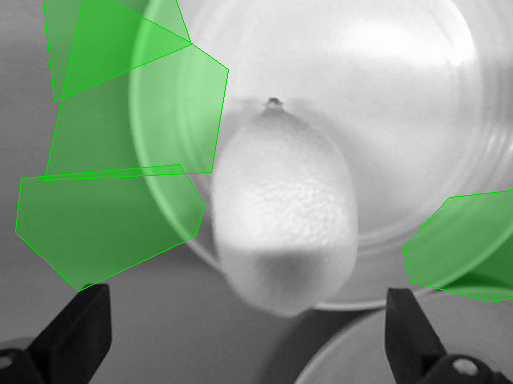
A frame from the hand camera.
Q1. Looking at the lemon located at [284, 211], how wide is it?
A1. Edge to edge, the lemon located at [284, 211] spans 5.8 centimeters.

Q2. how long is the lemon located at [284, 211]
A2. The physical length of the lemon located at [284, 211] comes to roughly 9.2 centimeters.

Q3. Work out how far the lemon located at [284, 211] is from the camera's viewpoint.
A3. The lemon located at [284, 211] sits 17.8 centimeters from the camera.

